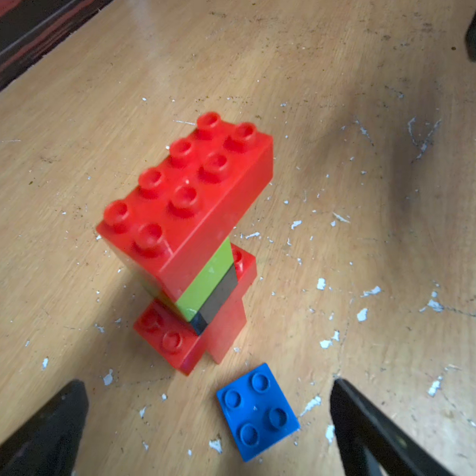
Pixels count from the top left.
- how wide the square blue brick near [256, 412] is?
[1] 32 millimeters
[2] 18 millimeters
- 1
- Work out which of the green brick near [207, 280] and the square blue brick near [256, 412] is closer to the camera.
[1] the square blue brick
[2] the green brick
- 2
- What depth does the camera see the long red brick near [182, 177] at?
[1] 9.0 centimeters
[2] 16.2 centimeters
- 1
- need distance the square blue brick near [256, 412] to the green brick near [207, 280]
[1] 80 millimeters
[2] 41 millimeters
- 1
